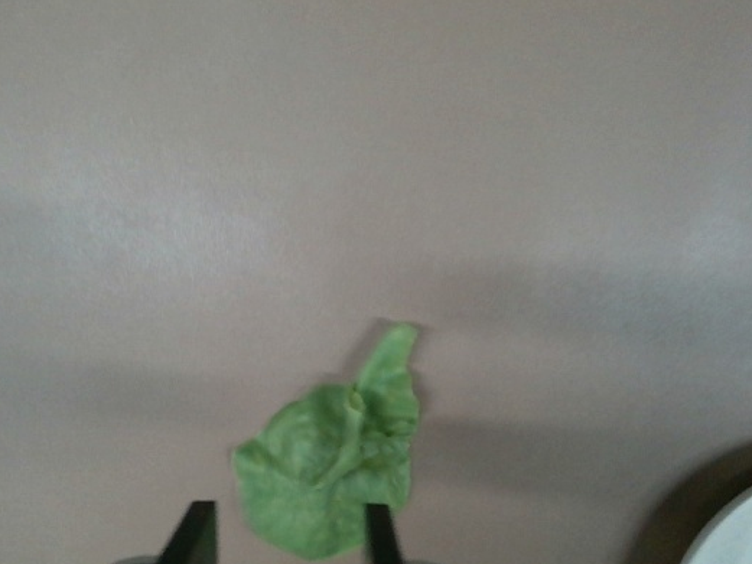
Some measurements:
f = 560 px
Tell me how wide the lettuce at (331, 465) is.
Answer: Approximately 3.1 in.
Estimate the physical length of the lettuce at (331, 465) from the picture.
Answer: Approximately 4.7 in.
